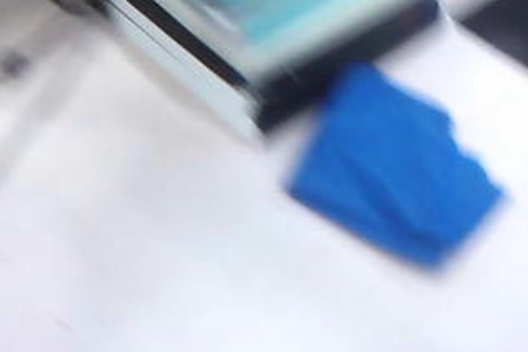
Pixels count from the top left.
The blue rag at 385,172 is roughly 16.8 cm across.
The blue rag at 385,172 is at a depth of 68.1 cm.
